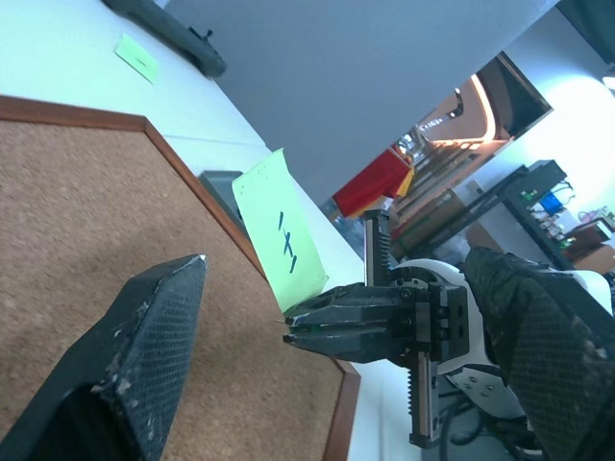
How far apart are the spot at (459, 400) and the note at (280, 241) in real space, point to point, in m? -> 0.257 m
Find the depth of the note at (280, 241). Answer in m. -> The depth is 0.163 m.
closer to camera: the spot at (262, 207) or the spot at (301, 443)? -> The spot at (262, 207) is closest.
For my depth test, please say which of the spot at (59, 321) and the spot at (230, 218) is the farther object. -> the spot at (230, 218)
